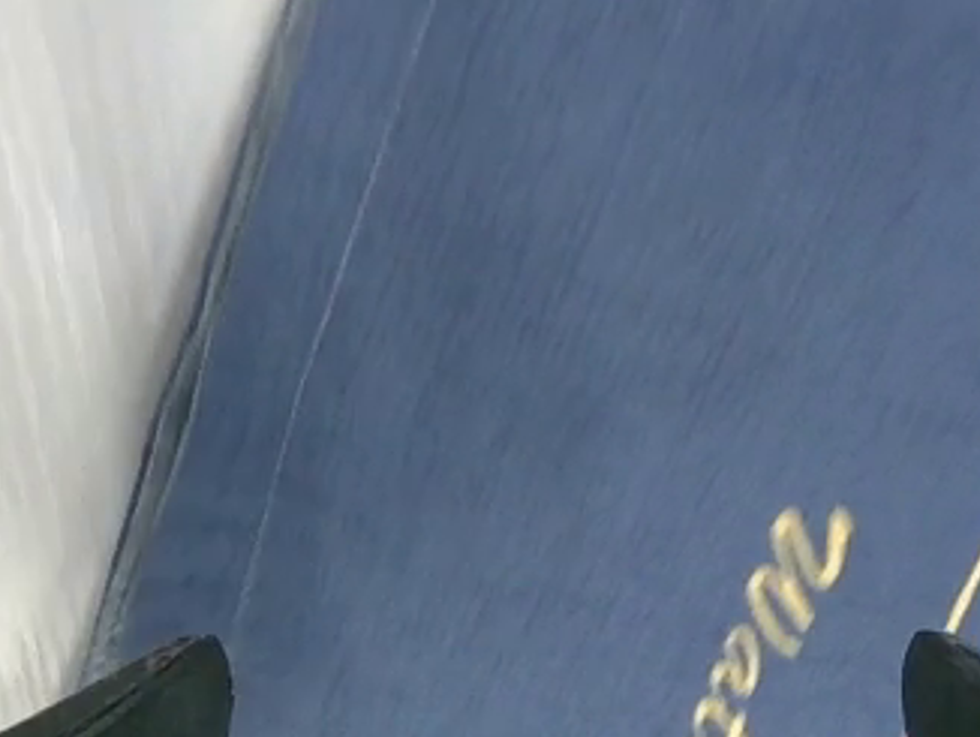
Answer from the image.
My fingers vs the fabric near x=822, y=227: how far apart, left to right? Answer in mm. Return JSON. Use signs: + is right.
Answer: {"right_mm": 55}
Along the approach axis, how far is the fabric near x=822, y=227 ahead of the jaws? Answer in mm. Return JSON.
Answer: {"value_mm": 128}
